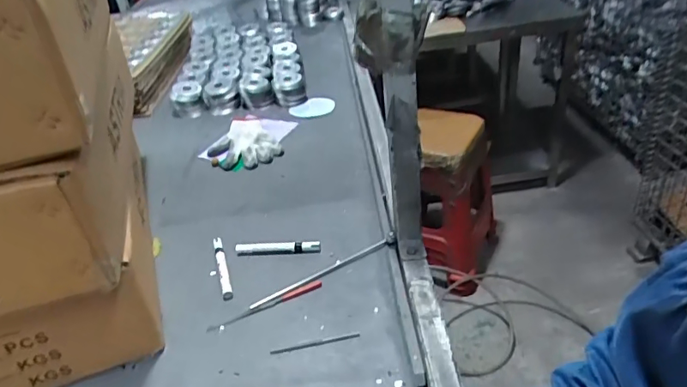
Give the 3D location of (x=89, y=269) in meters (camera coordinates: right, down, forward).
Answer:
(-0.268, 0.080, 0.537)

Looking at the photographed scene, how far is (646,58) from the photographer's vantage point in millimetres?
2124

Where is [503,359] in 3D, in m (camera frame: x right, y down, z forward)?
(0.494, 0.513, 1.576)

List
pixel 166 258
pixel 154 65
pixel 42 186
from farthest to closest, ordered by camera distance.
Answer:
pixel 154 65 → pixel 166 258 → pixel 42 186

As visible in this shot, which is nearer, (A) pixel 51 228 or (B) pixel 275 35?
(A) pixel 51 228

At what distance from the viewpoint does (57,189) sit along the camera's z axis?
0.48m

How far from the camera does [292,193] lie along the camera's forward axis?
1005 mm

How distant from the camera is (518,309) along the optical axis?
175.0 cm

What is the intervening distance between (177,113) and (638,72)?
1929 mm

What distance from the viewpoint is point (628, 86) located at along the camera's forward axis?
2.30 metres

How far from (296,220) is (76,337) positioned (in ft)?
1.28

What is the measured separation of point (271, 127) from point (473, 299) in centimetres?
99.8

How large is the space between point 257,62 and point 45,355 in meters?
0.96

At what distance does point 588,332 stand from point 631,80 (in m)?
1.21

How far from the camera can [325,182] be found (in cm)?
100.5

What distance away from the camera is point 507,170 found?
7.821 ft

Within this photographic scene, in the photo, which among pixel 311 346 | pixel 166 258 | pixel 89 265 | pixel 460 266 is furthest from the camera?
pixel 460 266

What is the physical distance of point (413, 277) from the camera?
763mm

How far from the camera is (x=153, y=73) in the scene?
4.733ft

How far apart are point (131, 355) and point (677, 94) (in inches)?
71.80

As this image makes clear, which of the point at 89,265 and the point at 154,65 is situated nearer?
the point at 89,265

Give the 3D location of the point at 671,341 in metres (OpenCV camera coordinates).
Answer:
(0.194, 0.087, 0.301)

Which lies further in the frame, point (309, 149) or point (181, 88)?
point (181, 88)
